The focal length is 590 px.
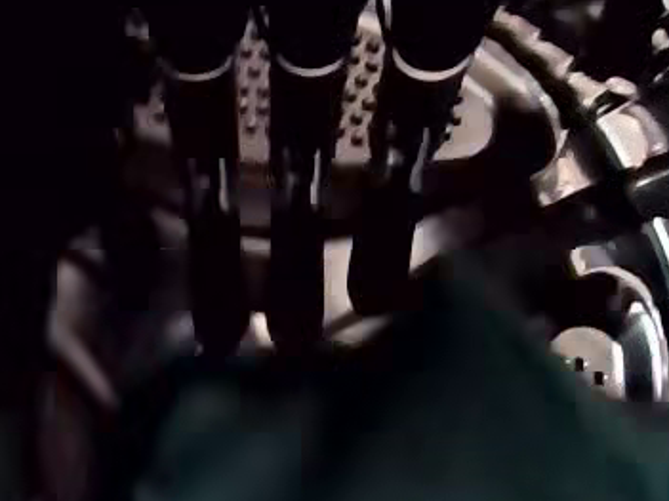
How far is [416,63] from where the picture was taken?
0.356 feet

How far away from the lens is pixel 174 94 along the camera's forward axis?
0.363 ft

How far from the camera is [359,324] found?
0.681 ft

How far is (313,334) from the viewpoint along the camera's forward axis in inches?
7.08

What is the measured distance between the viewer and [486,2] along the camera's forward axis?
9.6 cm

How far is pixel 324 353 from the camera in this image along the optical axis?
18.5 cm
